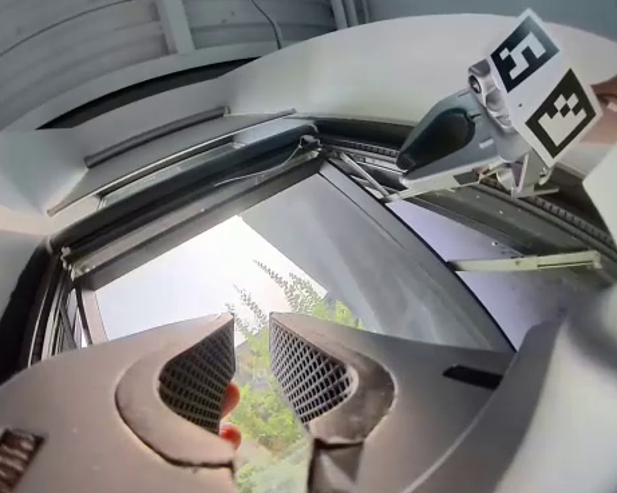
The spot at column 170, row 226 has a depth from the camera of 13.4 in.
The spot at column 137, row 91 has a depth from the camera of 24.9 in.
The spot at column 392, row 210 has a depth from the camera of 19.7 in.
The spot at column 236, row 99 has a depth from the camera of 30.0 in.
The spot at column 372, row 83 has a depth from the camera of 14.9 in.
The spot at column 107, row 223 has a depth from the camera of 10.2 in.
